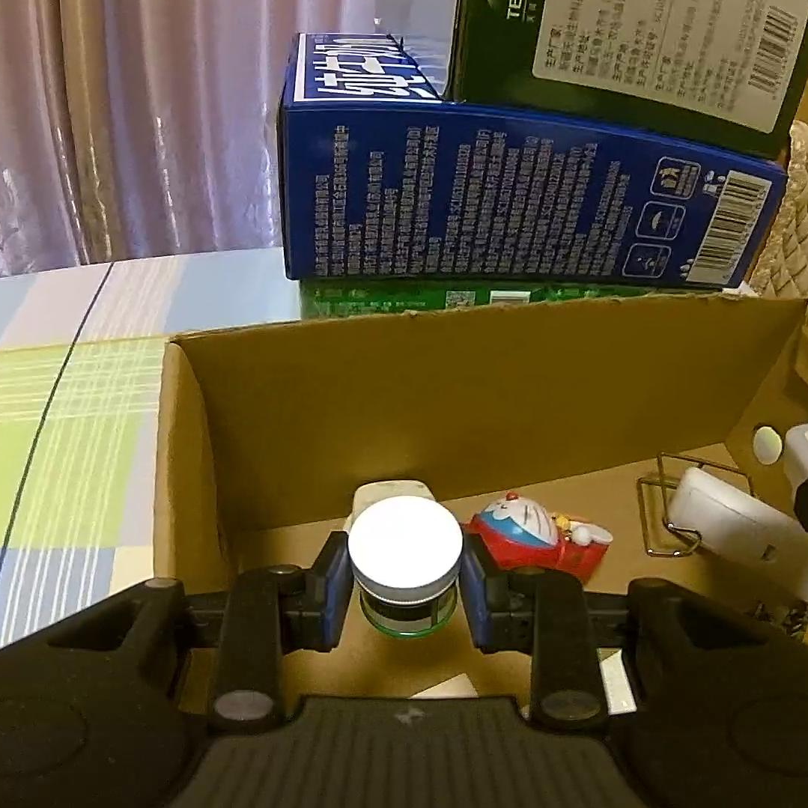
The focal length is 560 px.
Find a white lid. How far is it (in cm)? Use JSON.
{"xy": [403, 544], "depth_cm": 14.1}
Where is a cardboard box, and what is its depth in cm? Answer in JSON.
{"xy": [394, 179], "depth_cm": 23.2}
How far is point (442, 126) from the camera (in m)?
0.22
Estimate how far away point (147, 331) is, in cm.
37.4
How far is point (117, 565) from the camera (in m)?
0.25
